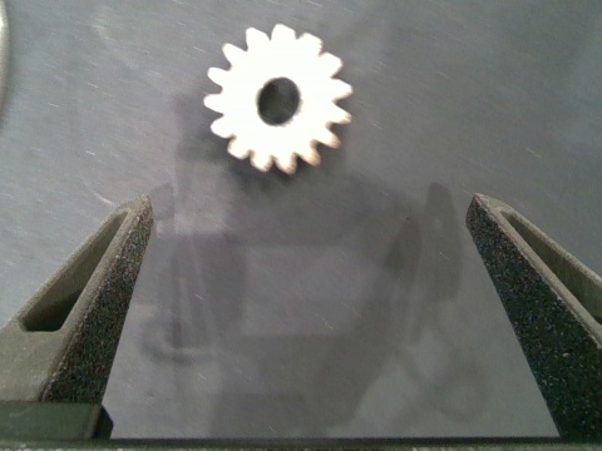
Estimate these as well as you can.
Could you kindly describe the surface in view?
It is a dark grey, smooth surface with light scratches and soft reflections.
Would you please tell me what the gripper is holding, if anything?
The gripper is open and isn't holding anything.
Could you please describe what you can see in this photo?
A pale, toothed gear with a round hole in its centre lies on a dark, scuffed, slightly reflective surface. Two dark gripper fingers with hollow openings reach in from the left and right. A small part of a pale, curved object is just visible at the upper left edge.
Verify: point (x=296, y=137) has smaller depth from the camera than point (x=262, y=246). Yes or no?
Yes.
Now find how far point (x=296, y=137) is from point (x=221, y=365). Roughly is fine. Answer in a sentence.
A straight line from point (x=221, y=365) to point (x=296, y=137) would be 4 in long.
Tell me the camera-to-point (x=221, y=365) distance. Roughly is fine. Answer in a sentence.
The distance from the camera to point (x=221, y=365) is 7 in.
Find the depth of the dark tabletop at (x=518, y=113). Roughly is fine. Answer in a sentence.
The estimated depth of the dark tabletop at (x=518, y=113) from the camera is 6 in.
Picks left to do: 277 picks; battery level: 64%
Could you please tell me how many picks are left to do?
277 picks
